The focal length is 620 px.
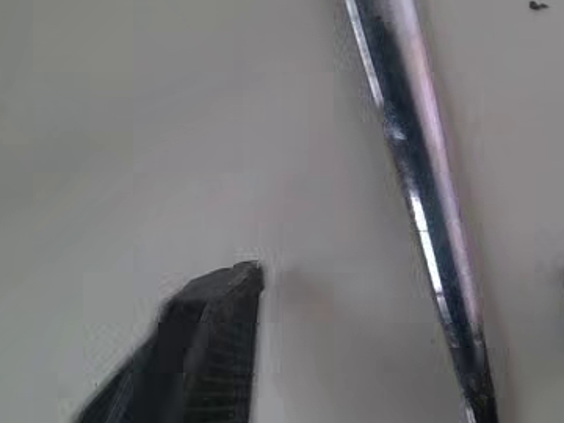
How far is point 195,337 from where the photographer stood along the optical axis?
72 mm

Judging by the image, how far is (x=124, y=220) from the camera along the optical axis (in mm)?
115

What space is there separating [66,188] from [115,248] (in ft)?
0.05

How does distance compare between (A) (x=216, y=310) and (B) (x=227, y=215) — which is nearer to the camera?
(A) (x=216, y=310)

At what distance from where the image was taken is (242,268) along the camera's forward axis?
99mm

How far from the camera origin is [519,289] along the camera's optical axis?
9.8 cm

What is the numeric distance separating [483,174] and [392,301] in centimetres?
2.6

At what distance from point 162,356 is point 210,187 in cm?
4.6

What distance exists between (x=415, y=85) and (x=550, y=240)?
34mm

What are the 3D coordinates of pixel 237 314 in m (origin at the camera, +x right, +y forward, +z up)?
(-0.006, 0.085, -0.014)

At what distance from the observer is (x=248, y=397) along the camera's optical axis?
8.6 cm

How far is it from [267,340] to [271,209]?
0.074ft

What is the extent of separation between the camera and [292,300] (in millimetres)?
105

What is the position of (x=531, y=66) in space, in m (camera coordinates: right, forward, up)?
(0.041, 0.101, 0.024)

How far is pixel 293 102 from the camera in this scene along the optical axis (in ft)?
0.35

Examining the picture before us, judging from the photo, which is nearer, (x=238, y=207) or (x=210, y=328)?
(x=210, y=328)

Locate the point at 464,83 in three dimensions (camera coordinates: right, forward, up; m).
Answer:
(0.030, 0.102, 0.021)

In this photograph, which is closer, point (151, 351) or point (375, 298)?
point (151, 351)

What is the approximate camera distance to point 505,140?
0.10 metres

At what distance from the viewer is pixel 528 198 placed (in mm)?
99

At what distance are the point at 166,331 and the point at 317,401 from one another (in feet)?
0.12
